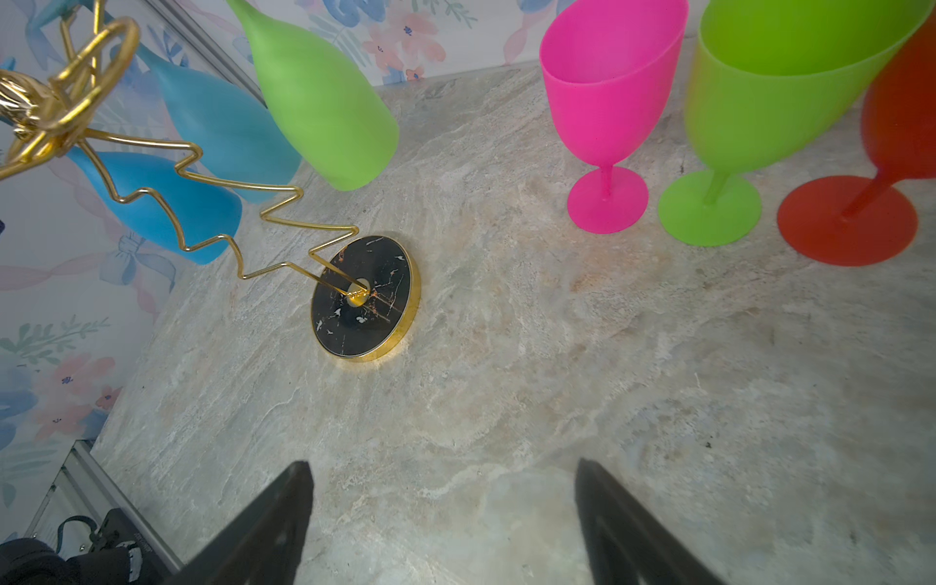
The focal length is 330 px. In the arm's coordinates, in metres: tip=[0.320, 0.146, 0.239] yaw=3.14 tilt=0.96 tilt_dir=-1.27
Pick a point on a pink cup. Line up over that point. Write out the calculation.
Pink cup: pixel (609, 49)
Where the gripper would land: (541, 460)
Error right in the image ≈ 0.100 m
Error up in the image ≈ 0.255 m
Image right, in the arm's axes = (cos(yaw), sin(yaw)) = (cos(3.14), sin(3.14)) = (-1.000, 0.002)
Image up, in the arm's axes = (-sin(yaw), cos(yaw)) = (-0.002, -1.000)
Move = error right × image right + error up × image up = 0.100 × (-1.000, 0.002) + 0.255 × (-0.002, -1.000) = (-0.101, -0.255) m
New position = tip + move = (0.320, 0.146) + (-0.101, -0.255) = (0.219, -0.109) m
Length of the move = √((-0.101)² + (-0.255)²) = 0.274 m
Already lined up (within 0.02 m)? 0.274 ≥ 0.02, so no
